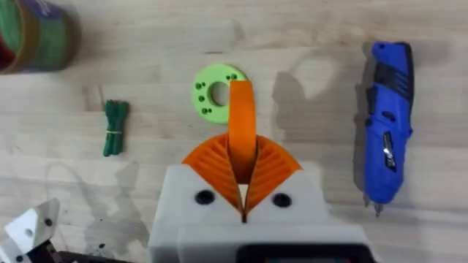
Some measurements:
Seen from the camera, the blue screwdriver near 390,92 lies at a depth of 32.8 cm.
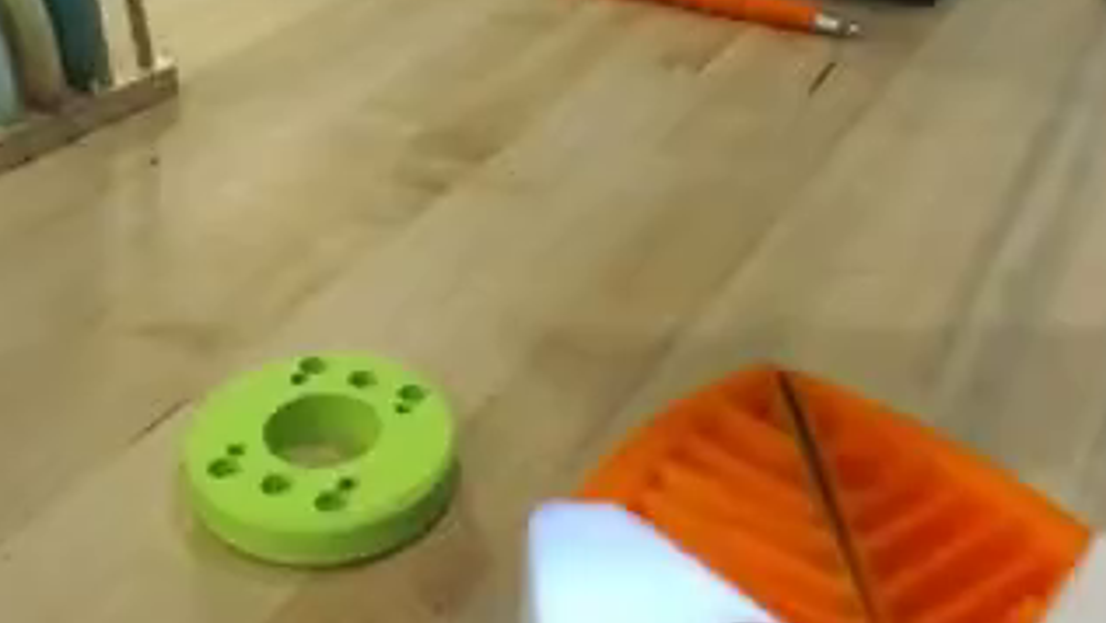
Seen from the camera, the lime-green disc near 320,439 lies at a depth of 43.5 cm.
